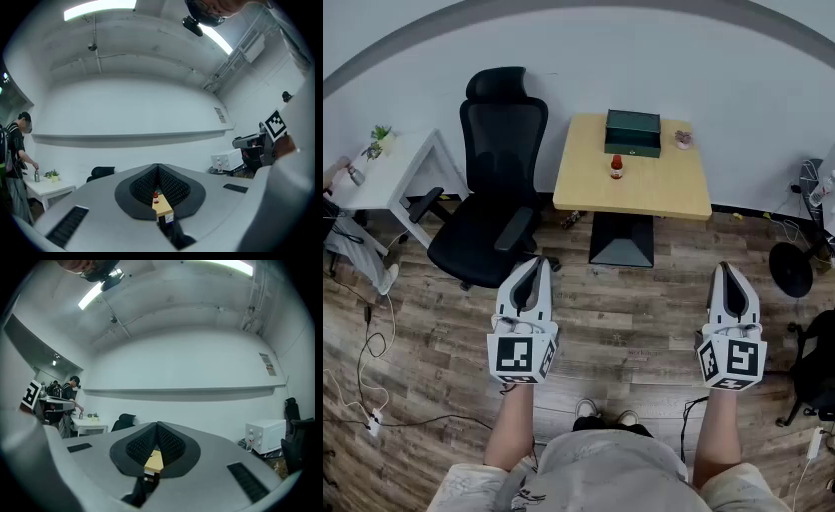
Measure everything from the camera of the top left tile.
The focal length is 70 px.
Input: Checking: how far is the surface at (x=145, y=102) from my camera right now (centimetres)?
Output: 129.9 cm
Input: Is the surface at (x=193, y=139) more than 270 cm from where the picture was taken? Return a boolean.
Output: false
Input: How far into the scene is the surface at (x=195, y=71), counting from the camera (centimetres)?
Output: 170.2 cm
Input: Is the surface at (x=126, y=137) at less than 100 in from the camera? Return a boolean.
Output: true
